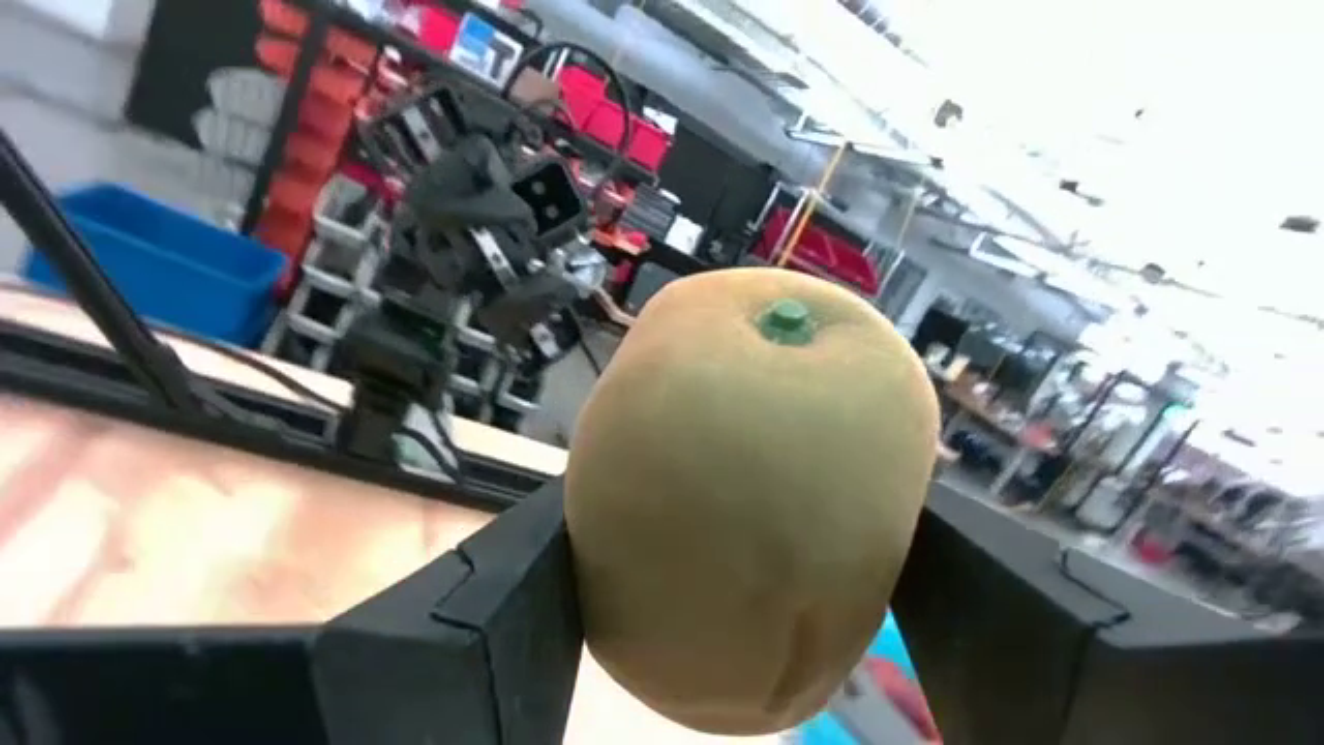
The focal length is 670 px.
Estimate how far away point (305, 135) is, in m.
2.170
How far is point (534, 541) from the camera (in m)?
0.076
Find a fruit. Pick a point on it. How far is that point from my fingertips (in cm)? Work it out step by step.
Where the fingertips would meet: at (730, 489), depth ≈ 10.9 cm
Fruit: at (756, 431), depth ≈ 7.0 cm
Forward = object depth − fingertip depth = 7.0 − 10.9 = -3.9 cm
Right of the fingertips ≈ -0.1 cm
Down from the fingertips ≈ -1.3 cm
Total distance = √(forward² + right² + down²) = √((-3.9)² + (-0.1)² + (-1.3)²) = 4.1 cm
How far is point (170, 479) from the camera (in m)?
0.474
